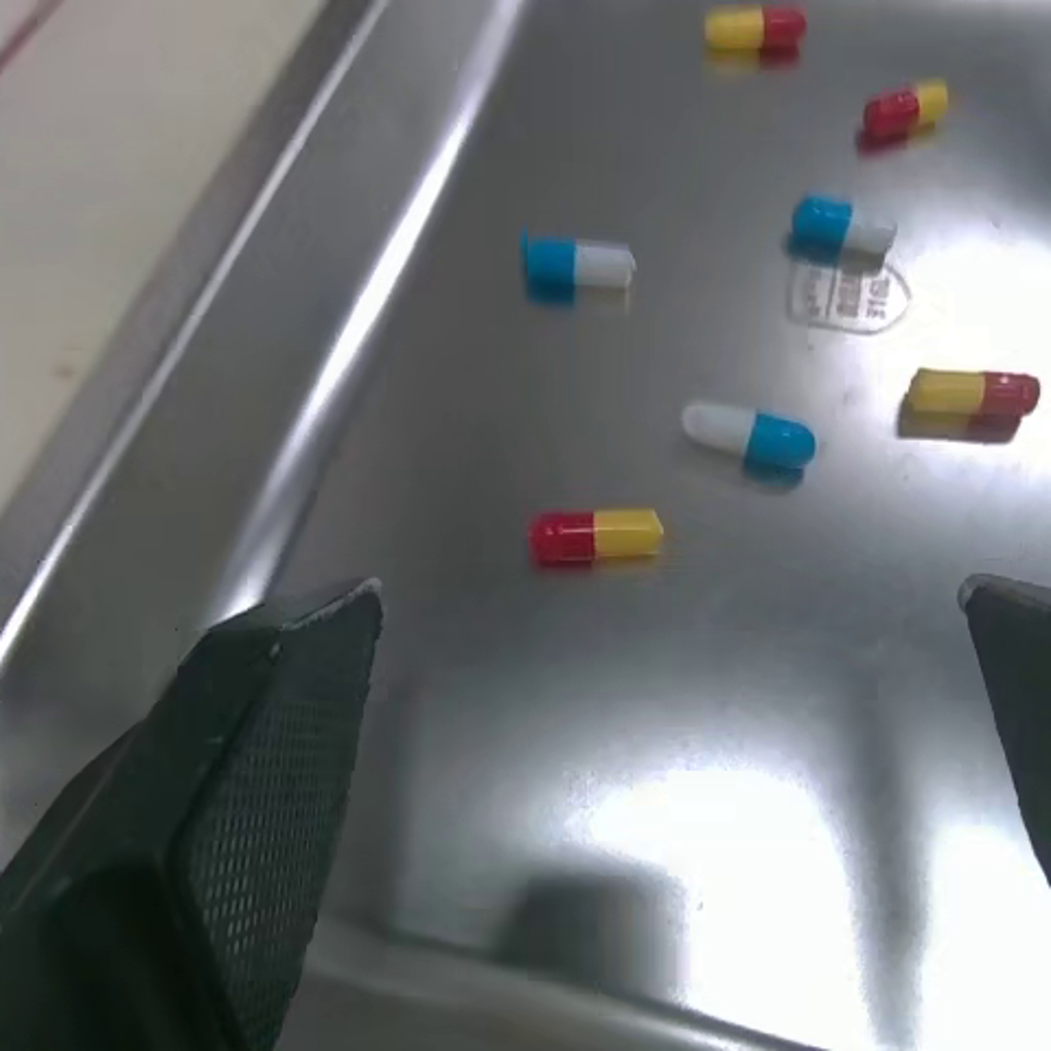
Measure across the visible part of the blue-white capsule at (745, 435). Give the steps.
Actual size ≈ 2.2 cm
Opposite edges: (680, 419), (812, 452)
Apparent size = √((812 - 680)² + (452 - 419)²) = 136 px
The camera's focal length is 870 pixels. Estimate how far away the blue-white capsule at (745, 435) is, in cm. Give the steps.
Depth = focal length × actual size / apparent size = 870 × 2.2 / 136 = 14.1 cm
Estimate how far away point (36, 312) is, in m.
0.161
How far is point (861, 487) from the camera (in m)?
0.141
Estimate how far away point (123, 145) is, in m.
0.184
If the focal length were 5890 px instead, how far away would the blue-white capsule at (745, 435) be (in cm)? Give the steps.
Depth = focal length × actual size / apparent size = 5890 × 2.2 / 136 = 95.3 cm
